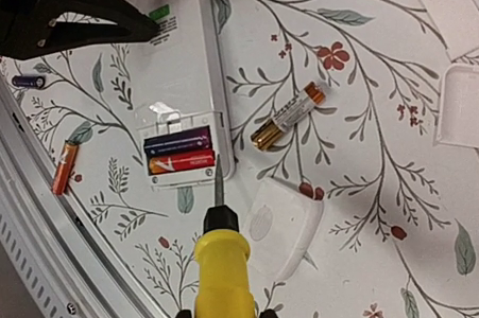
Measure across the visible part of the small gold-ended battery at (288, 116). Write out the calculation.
Physical size: about 4.3 cm
Endpoints: (255, 146), (320, 89)
Apparent size = sqrt((320 - 255)^2 + (146 - 89)^2) = 86 px
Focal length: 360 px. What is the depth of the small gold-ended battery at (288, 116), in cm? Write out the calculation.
Depth = focal length * physical size / apparent size = 360 * 4.3 / 86 = 18.0 cm
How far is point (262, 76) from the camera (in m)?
0.190
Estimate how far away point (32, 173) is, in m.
0.284
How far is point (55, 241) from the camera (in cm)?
27.0
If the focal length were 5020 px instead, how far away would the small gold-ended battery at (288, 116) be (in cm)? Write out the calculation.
Depth = focal length * physical size / apparent size = 5020 * 4.3 / 86 = 251.0 cm
